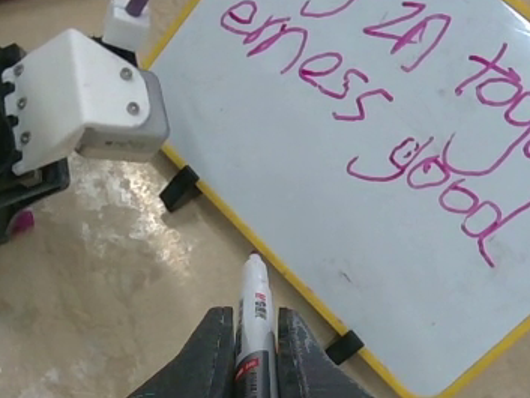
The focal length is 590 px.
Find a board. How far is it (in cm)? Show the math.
Location: (281, 182)
Edges: (266, 250), (520, 1)
Size in the image = √((520 - 266)² + (250 - 1)²) = 356 px
Physical size ≈ 20.8 cm
Depth = focal length · physical size / size in the image = 590 · 20.8 / 356 = 34.5 cm
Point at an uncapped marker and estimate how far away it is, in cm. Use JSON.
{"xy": [257, 376], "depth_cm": 12.1}
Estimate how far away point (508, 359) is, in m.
0.410
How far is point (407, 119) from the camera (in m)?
0.353
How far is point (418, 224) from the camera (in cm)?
35.4
